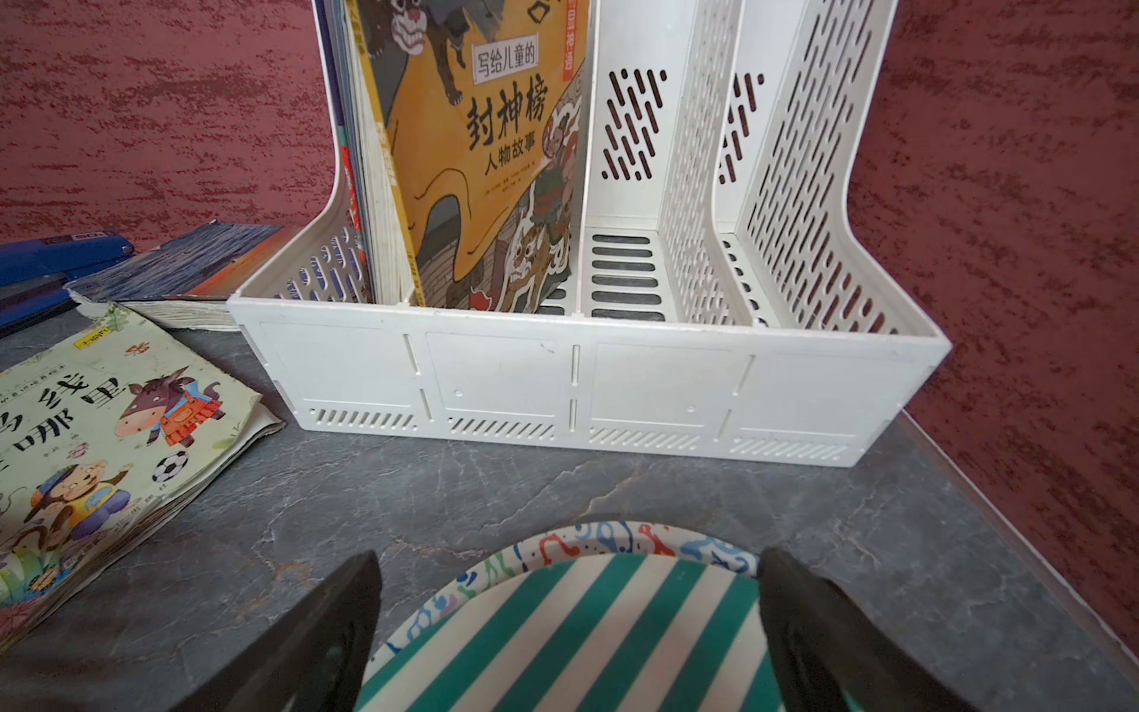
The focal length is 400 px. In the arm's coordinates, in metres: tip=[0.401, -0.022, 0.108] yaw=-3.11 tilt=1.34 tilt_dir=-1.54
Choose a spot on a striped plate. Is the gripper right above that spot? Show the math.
Striped plate: pixel (607, 631)
Spot straight below the gripper: (579, 670)
Offset right in the image ≈ 0.010 m
Offset up in the image ≈ 0.011 m
Image right, in the arm's axes = (cos(yaw), sin(yaw)) = (cos(-3.11), sin(-3.11)) = (-1.000, -0.032)
Image up, in the arm's axes = (-sin(yaw), cos(yaw)) = (0.032, -1.000)
Move = offset right × image right + offset up × image up = 0.010 × (-1.000, -0.032) + 0.011 × (0.032, -1.000) = (-0.010, -0.011) m
New position = tip + move = (0.401, -0.022) + (-0.010, -0.011) = (0.391, -0.033) m
Length of the move = √((-0.010)² + (-0.011)²) = 0.015 m
Lined up (within 0.02 m)? 0.015 < 0.02, so yes
